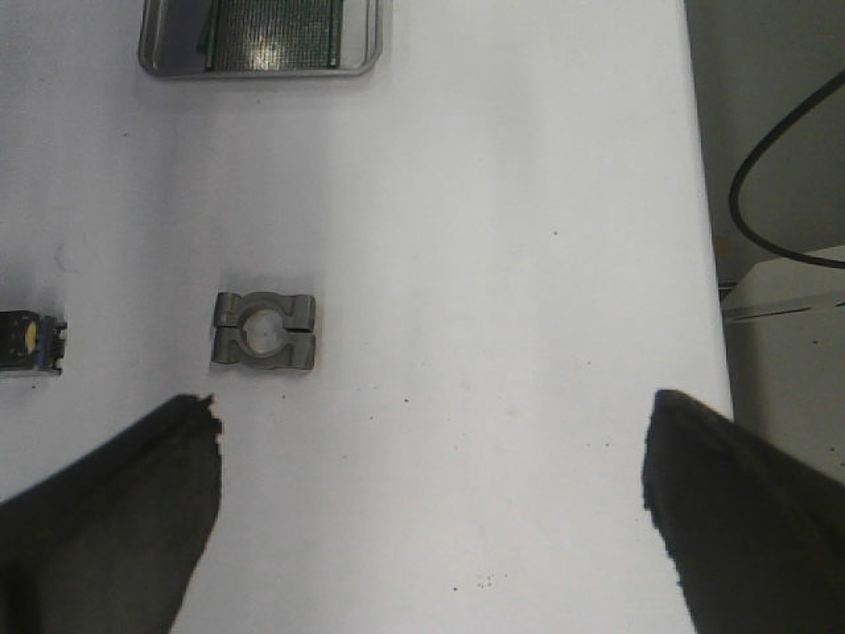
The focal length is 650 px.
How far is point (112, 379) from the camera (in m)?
0.348
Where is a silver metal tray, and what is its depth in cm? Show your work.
Position in the image: (192, 38)
Edges: (140, 38), (380, 38)
Size in the image = 380 - 140 = 240 px
Actual size ~ 14.4 cm
Distance = focal length * actual size / size in the image = 650 * 14.4 / 240 = 39.0 cm
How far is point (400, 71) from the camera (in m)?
0.384
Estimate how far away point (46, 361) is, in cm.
33.7
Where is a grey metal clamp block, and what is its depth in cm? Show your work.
Position in the image: (295, 346)
Edges: (217, 330), (312, 330)
Size in the image = 312 - 217 = 95 px
Actual size ~ 5.0 cm
Distance = focal length * actual size / size in the image = 650 * 5.0 / 95 = 34.2 cm
